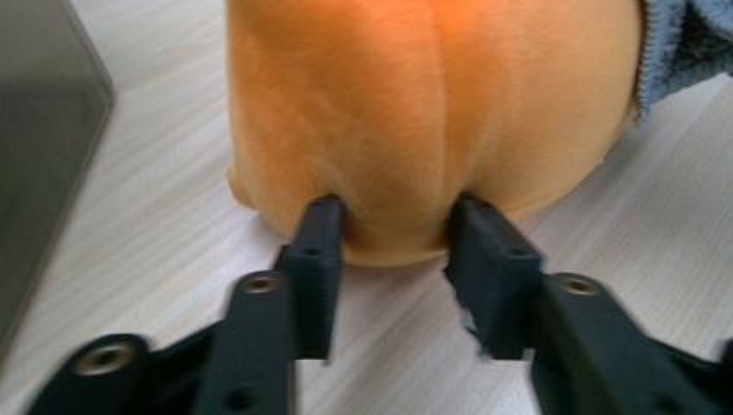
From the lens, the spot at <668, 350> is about 60 millimetres away.
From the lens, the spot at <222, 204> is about 167 millimetres away.
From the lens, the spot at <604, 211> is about 167 millimetres away.
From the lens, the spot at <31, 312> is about 141 millimetres away.
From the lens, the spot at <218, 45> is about 228 millimetres away.
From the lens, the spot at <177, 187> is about 172 millimetres away.
